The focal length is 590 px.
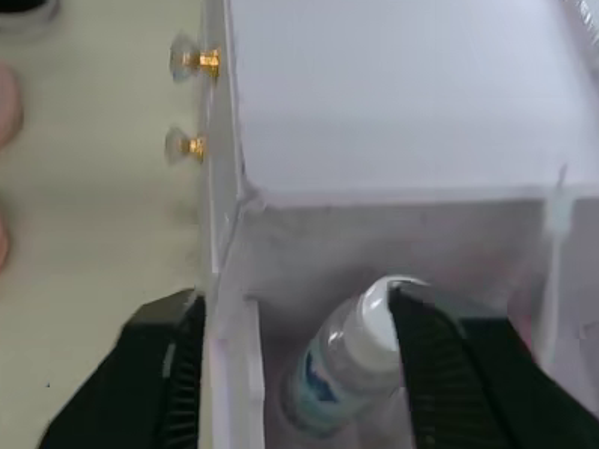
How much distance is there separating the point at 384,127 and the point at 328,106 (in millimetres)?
18

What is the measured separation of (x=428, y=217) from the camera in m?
0.175

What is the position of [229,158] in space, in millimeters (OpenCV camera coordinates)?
(-21, -19, 178)

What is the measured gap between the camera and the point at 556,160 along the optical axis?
0.192 m

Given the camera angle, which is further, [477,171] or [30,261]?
[30,261]

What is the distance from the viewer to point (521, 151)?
19.1 centimetres

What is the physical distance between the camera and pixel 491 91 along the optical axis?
204 mm

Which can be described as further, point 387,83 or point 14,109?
point 14,109

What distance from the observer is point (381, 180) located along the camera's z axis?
0.567 feet

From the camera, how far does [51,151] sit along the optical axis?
0.940 ft

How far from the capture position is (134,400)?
6.3 cm

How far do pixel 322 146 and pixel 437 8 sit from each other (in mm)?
82

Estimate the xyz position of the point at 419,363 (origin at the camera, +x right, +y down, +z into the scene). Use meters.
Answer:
(0.017, 0.021, 0.088)

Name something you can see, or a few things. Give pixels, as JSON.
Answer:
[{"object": "clear bottle", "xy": [346, 359]}]

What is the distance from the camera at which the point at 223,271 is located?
0.611 feet

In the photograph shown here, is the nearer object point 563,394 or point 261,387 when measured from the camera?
point 563,394

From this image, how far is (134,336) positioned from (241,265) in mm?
106

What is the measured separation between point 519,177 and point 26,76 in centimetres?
25.0
